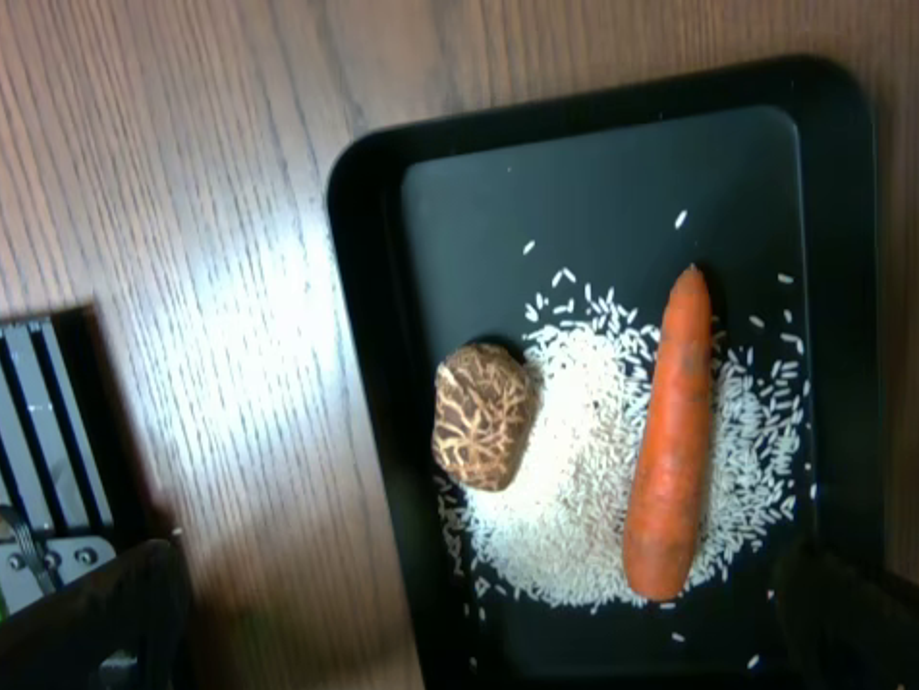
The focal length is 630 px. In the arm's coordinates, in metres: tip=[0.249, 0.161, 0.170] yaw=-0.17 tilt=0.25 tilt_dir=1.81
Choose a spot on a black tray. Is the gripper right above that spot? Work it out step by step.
Black tray: pixel (740, 143)
Spot straight below the gripper: (523, 338)
Offset right in the image ≈ 0.081 m
Offset up in the image ≈ 0.078 m
Image right, in the arm's axes = (cos(yaw), sin(yaw)) = (cos(-0.17), sin(-0.17)) = (0.986, -0.169)
Image up, in the arm's axes = (-sin(yaw), cos(yaw)) = (0.169, 0.986)
Move = offset right · image right + offset up · image up = 0.081 · (0.986, -0.169) + 0.078 · (0.169, 0.986) = (0.093, 0.063) m
Target = tip + move = (0.249, 0.161) + (0.093, 0.063) = (0.342, 0.224) m
Length of the move = √(0.093² + 0.063²) = 0.112 m
Lined up (within 0.02 m)? 0.112 ≥ 0.02, so no
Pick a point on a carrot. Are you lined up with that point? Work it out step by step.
Carrot: pixel (667, 489)
Spot straight below the gripper: (523, 338)
Offset right in the image ≈ 0.059 m
Offset up in the image ≈ -0.055 m
Image right, in the arm's axes = (cos(yaw), sin(yaw)) = (cos(-0.17), sin(-0.17)) = (0.986, -0.169)
Image up, in the arm's axes = (-sin(yaw), cos(yaw)) = (0.169, 0.986)
Move = offset right · image right + offset up · image up = 0.059 · (0.986, -0.169) + (-0.055) · (0.169, 0.986) = (0.049, -0.064) m
Target = tip + move = (0.249, 0.161) + (0.049, -0.064) = (0.298, 0.097) m
Length of the move = √(0.049² + (-0.064)²) = 0.081 m
Lined up (within 0.02 m)? 0.081 ≥ 0.02, so no
